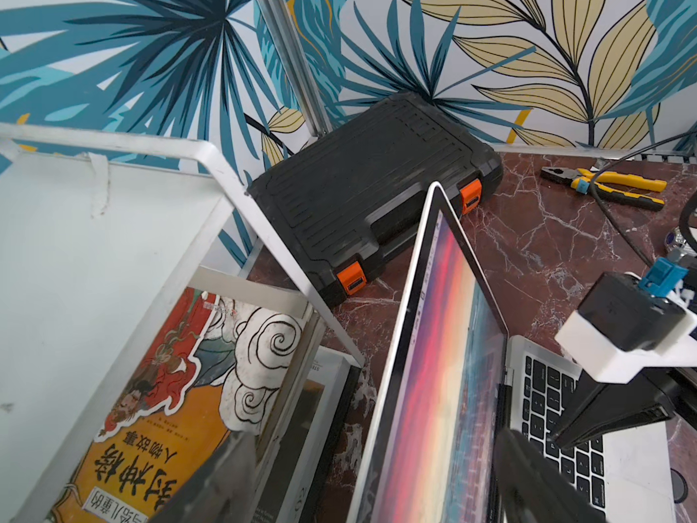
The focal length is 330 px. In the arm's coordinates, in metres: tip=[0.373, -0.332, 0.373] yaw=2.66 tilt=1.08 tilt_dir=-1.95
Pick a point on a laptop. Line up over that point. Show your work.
Laptop: pixel (470, 382)
Spot straight below the gripper: (395, 459)
Offset right in the image ≈ 0.042 m
Offset up in the image ≈ 0.050 m
Image right, in the arm's axes = (cos(yaw), sin(yaw)) = (cos(2.66), sin(2.66)) = (-0.886, 0.463)
Image up, in the arm's axes = (-sin(yaw), cos(yaw)) = (-0.463, -0.886)
Move = offset right × image right + offset up × image up = 0.042 × (-0.886, 0.463) + 0.050 × (-0.463, -0.886) = (-0.060, -0.025) m
Goal = tip + move = (0.373, -0.332) + (-0.060, -0.025) = (0.313, -0.357) m
Length of the move = √((-0.060)² + (-0.025)²) = 0.065 m
Lined up to begin with (within 0.02 m)? 0.065 ≥ 0.02, so no
